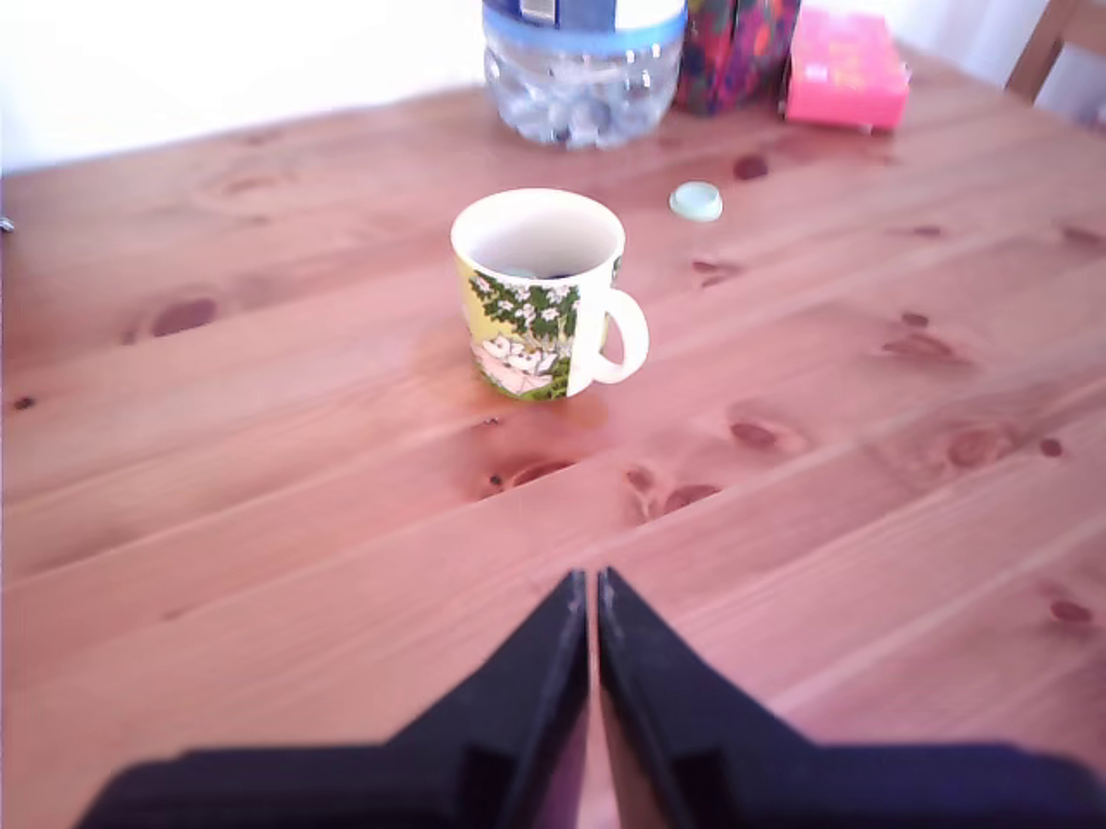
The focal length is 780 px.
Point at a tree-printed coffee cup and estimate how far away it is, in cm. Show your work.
Pixel: (540, 251)
Edges: (530, 188), (570, 394)
Span in the image = √((570 - 530)² + (394 - 188)²) = 210 px
Actual span ≈ 10.7 cm
Distance from the camera = focal length · actual span / span in the image = 780 · 10.7 / 210 = 39.7 cm
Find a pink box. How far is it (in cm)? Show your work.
Pixel: (851, 78)
Edges: (791, 63), (908, 76)
Span in the image = √((908 - 791)² + (76 - 63)²) = 118 px
Actual span ≈ 9.3 cm
Distance from the camera = focal length · actual span / span in the image = 780 · 9.3 / 118 = 61.5 cm
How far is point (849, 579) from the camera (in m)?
0.337
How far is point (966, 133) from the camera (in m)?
0.644
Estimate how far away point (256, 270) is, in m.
0.481
